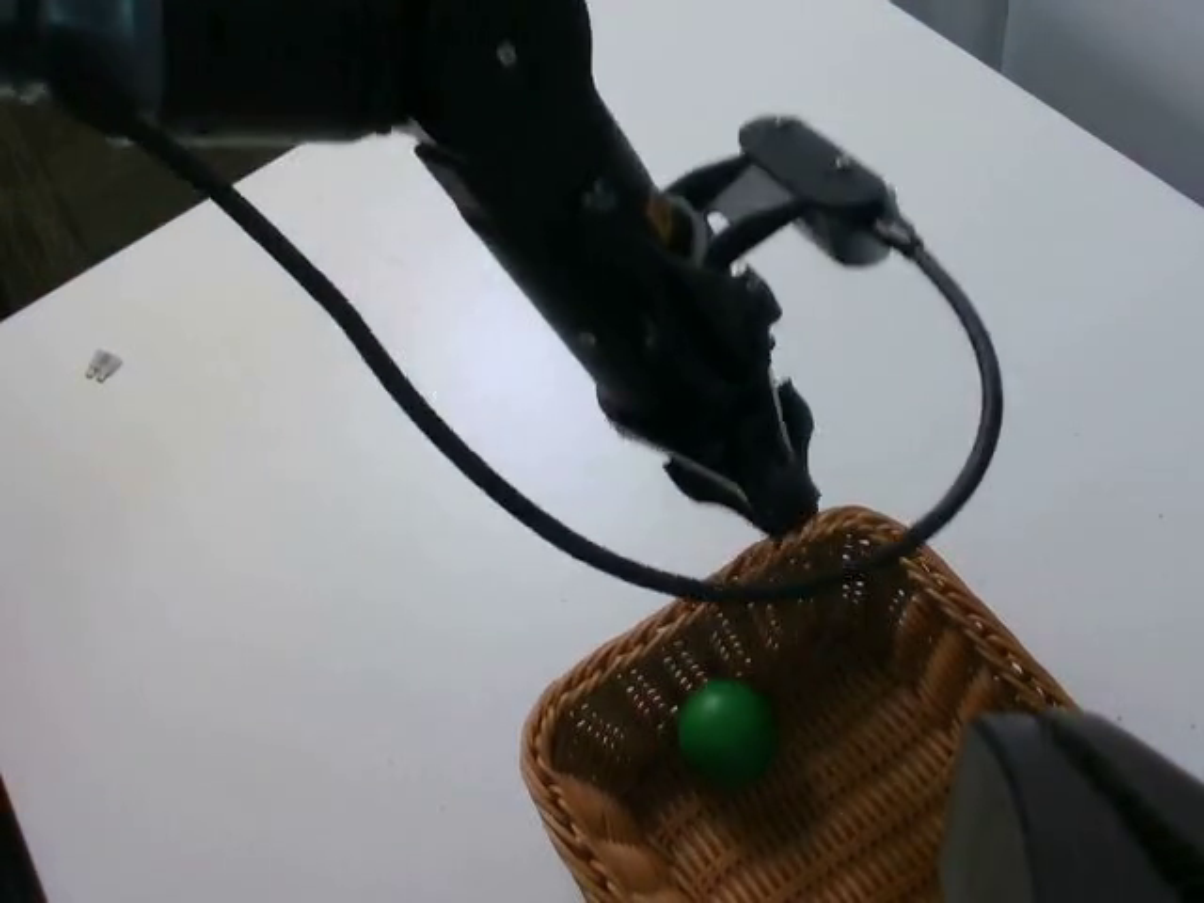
grip width for the ball at 723,728: 4 cm
the ball at 723,728 camera range: 50 cm
the basket at 602,772 depth (from camera): 50 cm
